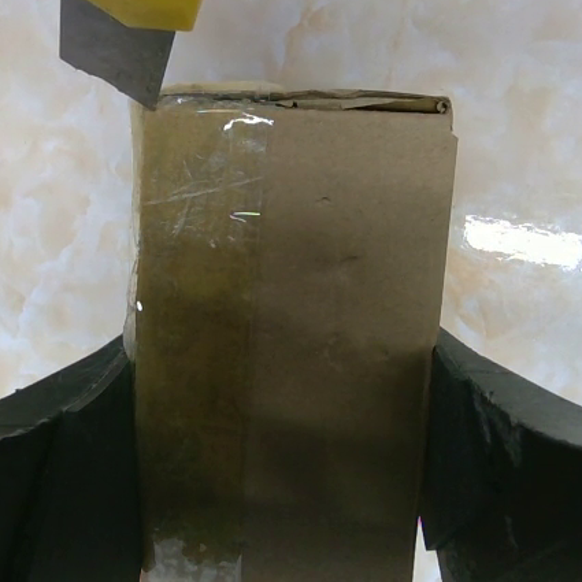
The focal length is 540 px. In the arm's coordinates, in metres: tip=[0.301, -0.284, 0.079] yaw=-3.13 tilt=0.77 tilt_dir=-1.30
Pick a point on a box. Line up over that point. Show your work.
Box: pixel (293, 211)
Where the gripper would land: (284, 323)
Error right in the picture ≈ 0.012 m
Error up in the picture ≈ 0.034 m
Picture right, in the arm's axes = (cos(yaw), sin(yaw)) = (cos(-3.13), sin(-3.13)) = (-1.000, -0.012)
Picture up, in the arm's axes = (-sin(yaw), cos(yaw)) = (0.012, -1.000)
Move = error right · picture right + error up · picture up = 0.012 · (-1.000, -0.012) + 0.034 · (0.012, -1.000) = (-0.012, -0.034) m
Target = tip + move = (0.301, -0.284) + (-0.012, -0.034) = (0.289, -0.318) m
Length of the move = √((-0.012)² + (-0.034)²) = 0.036 m
Already lined up (within 0.02 m)? 0.036 ≥ 0.02, so no
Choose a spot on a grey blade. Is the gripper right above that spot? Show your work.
Grey blade: pixel (117, 54)
Where the gripper would land: (284, 323)
Error right in the picture ≈ -0.011 m
Error up in the picture ≈ 0.059 m
Picture right, in the arm's axes = (cos(yaw), sin(yaw)) = (cos(-3.13), sin(-3.13)) = (-1.000, -0.012)
Picture up, in the arm's axes = (-sin(yaw), cos(yaw)) = (0.012, -1.000)
Move = error right · picture right + error up · picture up = -0.011 · (-1.000, -0.012) + 0.059 · (0.012, -1.000) = (0.012, -0.059) m
Target = tip + move = (0.301, -0.284) + (0.012, -0.059) = (0.313, -0.343) m
Length of the move = √(0.012² + (-0.059)²) = 0.060 m
Lined up (within 0.02 m)? 0.060 ≥ 0.02, so no
